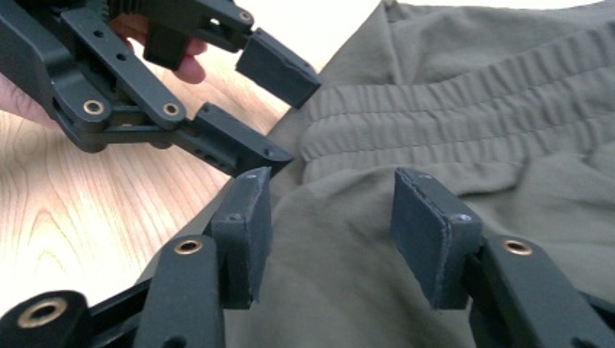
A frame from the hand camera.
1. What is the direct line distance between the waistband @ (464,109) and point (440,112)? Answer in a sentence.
I get 1.1 centimetres.
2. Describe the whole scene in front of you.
A grey-green garment with a gathered elastic band lies on a light surface with a wood-grain pattern. My two black gripper fingers are at the bottom of the view, over the fabric. At the upper left, a hand is holding another black gripper whose tips are close to the band.
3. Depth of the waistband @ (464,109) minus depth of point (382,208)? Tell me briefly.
By about 2.9 centimetres.
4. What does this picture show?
It shows a grey-green garment with an elastic band on a wood-grain surface, with my gripper fingers in front and a second, hand-held black gripper at the upper left.
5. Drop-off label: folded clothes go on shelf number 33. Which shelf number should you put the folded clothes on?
Shelf number 33.
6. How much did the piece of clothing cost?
The photo can't show that.
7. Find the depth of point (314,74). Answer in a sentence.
It's 15.4 centimetres away.
